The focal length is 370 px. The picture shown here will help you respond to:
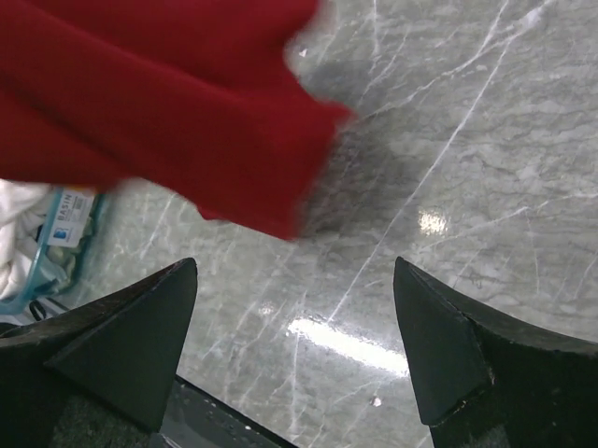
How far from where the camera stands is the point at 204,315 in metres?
0.442

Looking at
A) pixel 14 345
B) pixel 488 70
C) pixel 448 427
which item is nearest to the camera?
pixel 14 345

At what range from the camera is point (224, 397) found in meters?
0.408

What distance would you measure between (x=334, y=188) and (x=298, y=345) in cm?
16.6

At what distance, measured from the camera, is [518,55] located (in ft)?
1.030

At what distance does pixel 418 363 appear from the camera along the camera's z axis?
0.115m

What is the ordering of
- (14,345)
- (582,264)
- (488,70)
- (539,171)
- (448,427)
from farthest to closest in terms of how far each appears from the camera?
1. (488,70)
2. (539,171)
3. (582,264)
4. (448,427)
5. (14,345)

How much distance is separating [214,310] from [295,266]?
12.3 centimetres

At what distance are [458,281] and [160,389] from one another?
0.856 feet

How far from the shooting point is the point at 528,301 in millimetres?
280

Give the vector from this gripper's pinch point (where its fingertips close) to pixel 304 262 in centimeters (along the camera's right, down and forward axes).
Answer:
(0.3, 2.4, 23.6)

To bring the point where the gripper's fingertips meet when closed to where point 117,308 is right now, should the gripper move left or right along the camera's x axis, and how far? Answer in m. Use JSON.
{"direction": "left", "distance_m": 0.043}

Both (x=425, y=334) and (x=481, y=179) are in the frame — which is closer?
(x=425, y=334)

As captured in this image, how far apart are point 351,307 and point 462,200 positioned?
140 millimetres

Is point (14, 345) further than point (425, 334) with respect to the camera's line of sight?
No

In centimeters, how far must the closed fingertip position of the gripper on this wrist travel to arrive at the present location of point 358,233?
21.8

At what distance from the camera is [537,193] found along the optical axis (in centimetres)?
29.0

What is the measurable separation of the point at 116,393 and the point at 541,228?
0.998 ft

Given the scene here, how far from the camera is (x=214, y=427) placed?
1.329 ft

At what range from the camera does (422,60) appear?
1.171ft

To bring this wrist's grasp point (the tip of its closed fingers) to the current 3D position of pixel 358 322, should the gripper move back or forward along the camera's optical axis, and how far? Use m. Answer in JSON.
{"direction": "forward", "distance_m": 0.196}

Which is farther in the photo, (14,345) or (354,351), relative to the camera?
(354,351)

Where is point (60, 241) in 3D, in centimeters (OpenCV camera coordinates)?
(-36.4, 2.9, 53.7)

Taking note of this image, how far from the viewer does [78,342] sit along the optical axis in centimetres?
7.4

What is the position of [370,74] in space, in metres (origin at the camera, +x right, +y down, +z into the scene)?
(0.067, -0.155, 0.384)

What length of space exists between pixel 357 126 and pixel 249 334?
25.3 centimetres

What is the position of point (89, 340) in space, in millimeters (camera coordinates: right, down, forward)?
(-46, 25, 77)
